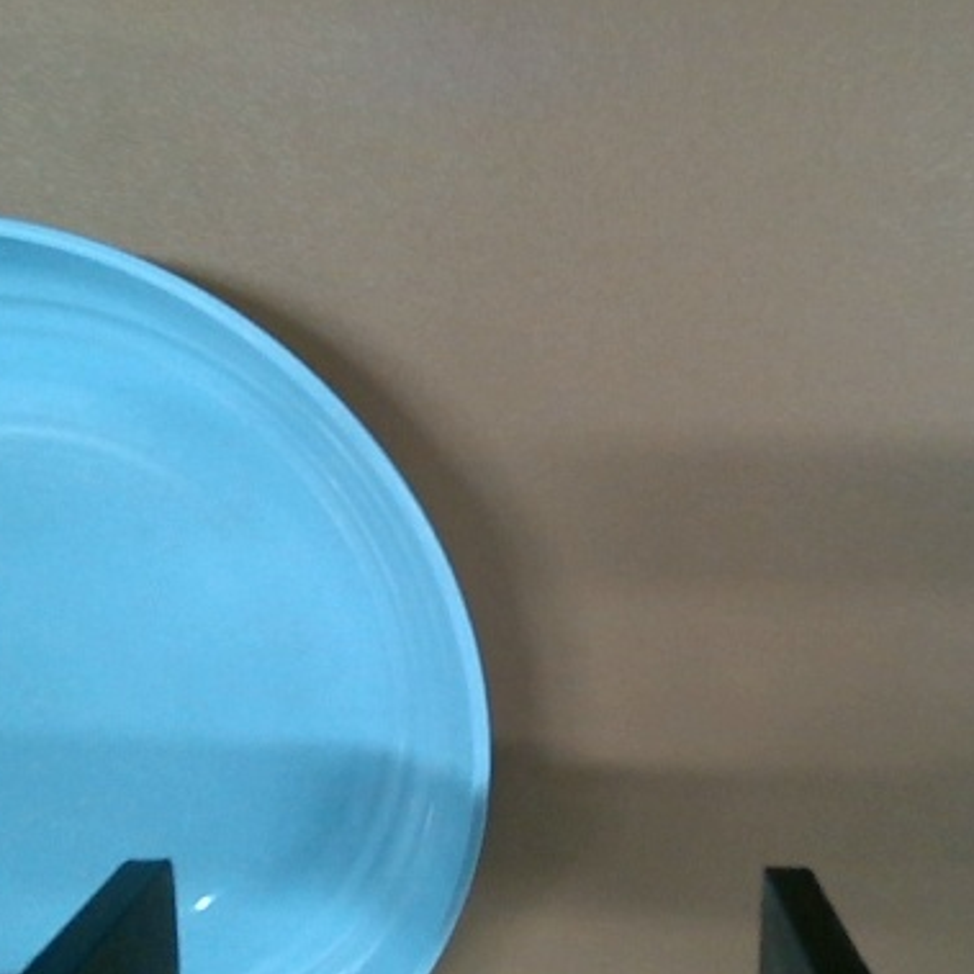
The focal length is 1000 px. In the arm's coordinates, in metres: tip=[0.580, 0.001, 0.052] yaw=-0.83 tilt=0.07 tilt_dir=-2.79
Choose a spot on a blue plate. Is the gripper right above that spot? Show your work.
Blue plate: pixel (83, 594)
Spot straight below the gripper: (491, 802)
Error right in the image ~ -0.085 m
Error up in the image ~ 0.039 m
Image right, in the arm's axes = (cos(yaw), sin(yaw)) = (cos(-0.83), sin(-0.83)) = (0.675, -0.738)
Image up, in the arm's axes = (-sin(yaw), cos(yaw)) = (0.738, 0.675)
Move = error right * image right + error up * image up = -0.085 * (0.675, -0.738) + 0.039 * (0.738, 0.675) = (-0.029, 0.089) m
New position = tip + move = (0.580, 0.001) + (-0.029, 0.089) = (0.551, 0.090) m
Length of the move = sqrt((-0.029)**2 + 0.089**2) = 0.094 m
Lined up (within 0.02 m)? 0.094 >= 0.02, so no
